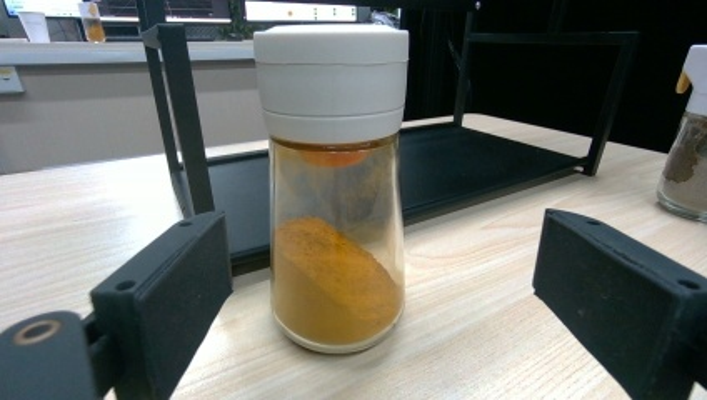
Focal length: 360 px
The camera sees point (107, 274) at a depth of 21.0cm.
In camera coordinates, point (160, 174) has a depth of 36.0cm.
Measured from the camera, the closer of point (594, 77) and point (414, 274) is point (414, 274).
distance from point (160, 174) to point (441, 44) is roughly 128.4cm
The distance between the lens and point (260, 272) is 21.3cm.
